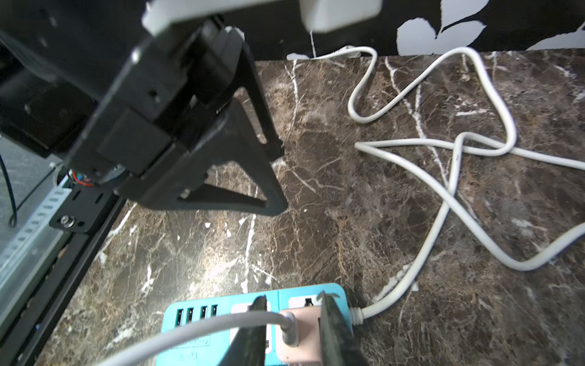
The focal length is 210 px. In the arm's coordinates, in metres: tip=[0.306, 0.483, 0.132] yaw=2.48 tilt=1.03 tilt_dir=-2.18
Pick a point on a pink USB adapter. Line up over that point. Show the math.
Pink USB adapter: at (304, 342)
Where the gripper would land: (295, 310)
Offset right in the image ≈ 0.005 m
Offset up in the image ≈ -0.014 m
Image right, in the arm's axes = (cos(yaw), sin(yaw)) = (cos(2.48), sin(2.48)) = (-0.789, 0.614)
Image up, in the arm's axes = (-sin(yaw), cos(yaw)) = (-0.614, -0.789)
Move = offset right * image right + offset up * image up = 0.005 * (-0.789, 0.614) + (-0.014) * (-0.614, -0.789) = (0.005, 0.014) m
New position = tip + move = (0.306, 0.483) + (0.005, 0.014) = (0.311, 0.497) m
Length of the move = sqrt(0.005^2 + 0.014^2) = 0.015 m
Lined up to begin with (within 0.02 m)? 0.015 < 0.02, so yes
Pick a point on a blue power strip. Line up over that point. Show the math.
Blue power strip: at (196, 312)
Where the gripper would land: (295, 310)
Offset right in the image ≈ -0.090 m
Offset up in the image ≈ 0.001 m
Image right, in the arm's axes = (cos(yaw), sin(yaw)) = (cos(2.48), sin(2.48)) = (-0.789, 0.614)
Image up, in the arm's axes = (-sin(yaw), cos(yaw)) = (-0.614, -0.789)
Move = offset right * image right + offset up * image up = -0.090 * (-0.789, 0.614) + 0.001 * (-0.614, -0.789) = (0.070, -0.056) m
New position = tip + move = (0.306, 0.483) + (0.070, -0.056) = (0.376, 0.427) m
Length of the move = sqrt(0.070^2 + (-0.056)^2) = 0.090 m
Lined up to begin with (within 0.02 m)? 0.090 >= 0.02, so no
